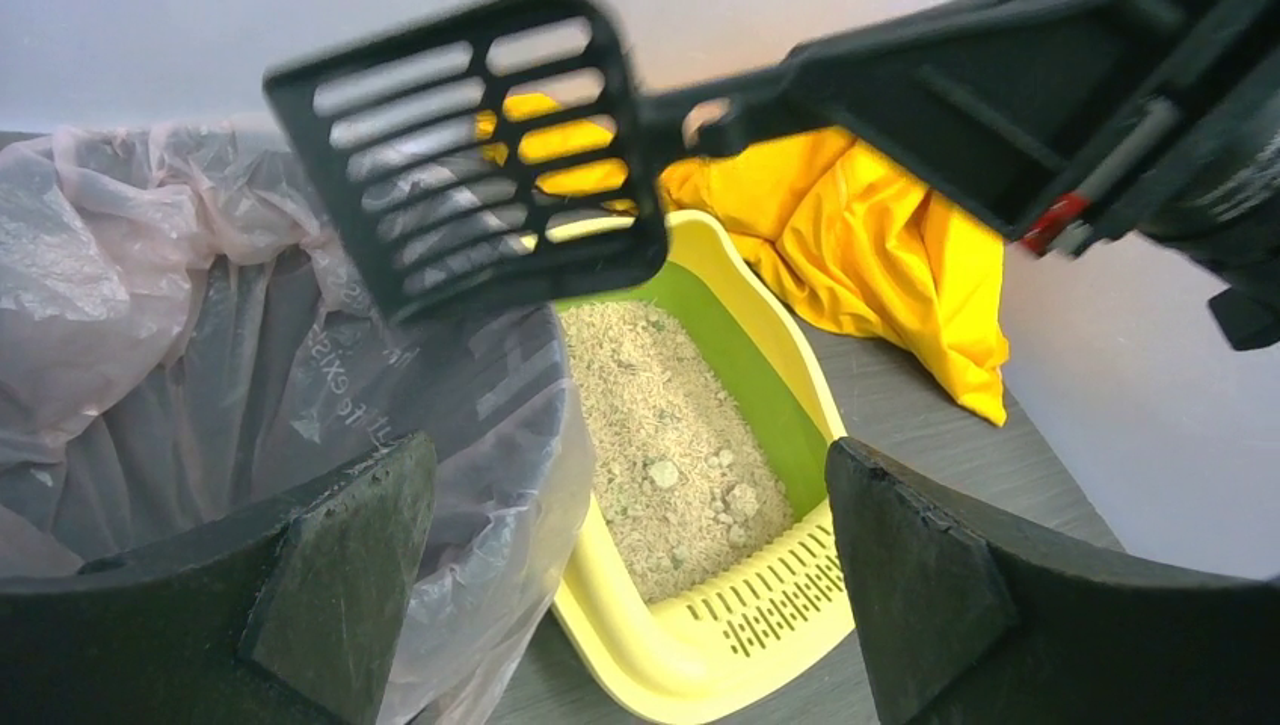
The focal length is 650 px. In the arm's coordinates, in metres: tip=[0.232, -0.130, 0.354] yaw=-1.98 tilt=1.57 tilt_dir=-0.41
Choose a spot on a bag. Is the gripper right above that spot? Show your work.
Bag: pixel (181, 302)
Spot straight below the gripper: (513, 618)
Error right in the image ≈ -0.144 m
Error up in the image ≈ 0.096 m
Image right, in the arm's axes = (cos(yaw), sin(yaw)) = (cos(-1.98), sin(-1.98)) = (-0.398, -0.917)
Image up, in the arm's axes = (-sin(yaw), cos(yaw)) = (0.917, -0.398)
Move = error right · image right + error up · image up = -0.144 · (-0.398, -0.917) + 0.096 · (0.917, -0.398) = (0.145, 0.094) m
Target = tip + move = (0.232, -0.130) + (0.145, 0.094) = (0.377, -0.036) m
Length of the move = √(0.145² + 0.094²) = 0.173 m
Lined up (within 0.02 m)? 0.173 ≥ 0.02, so no
